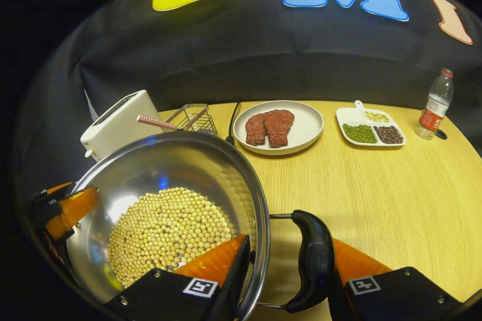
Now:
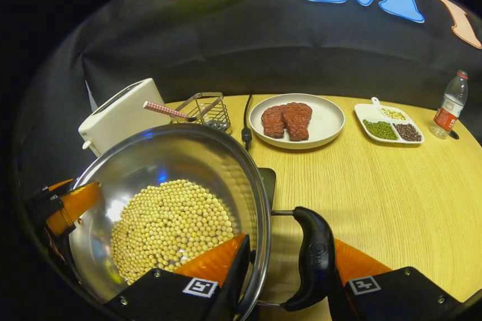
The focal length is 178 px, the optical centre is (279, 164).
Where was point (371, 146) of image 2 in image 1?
[349, 150]
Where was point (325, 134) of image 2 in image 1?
[303, 139]
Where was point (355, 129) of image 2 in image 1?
[335, 134]
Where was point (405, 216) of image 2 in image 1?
[378, 218]
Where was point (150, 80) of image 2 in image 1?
[144, 91]
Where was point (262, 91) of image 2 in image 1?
[249, 98]
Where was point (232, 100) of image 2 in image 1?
[218, 110]
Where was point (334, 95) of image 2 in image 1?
[316, 100]
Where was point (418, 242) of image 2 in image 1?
[391, 244]
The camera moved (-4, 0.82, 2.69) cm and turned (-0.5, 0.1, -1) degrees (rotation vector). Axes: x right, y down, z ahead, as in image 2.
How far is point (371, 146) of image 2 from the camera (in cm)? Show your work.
In image 1: (349, 150)
Lens distortion: too large to triangulate
Depth by eye: about 33.1 cm
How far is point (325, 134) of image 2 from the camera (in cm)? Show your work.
In image 1: (303, 139)
Lens distortion: too large to triangulate
Depth by eye: about 35.6 cm
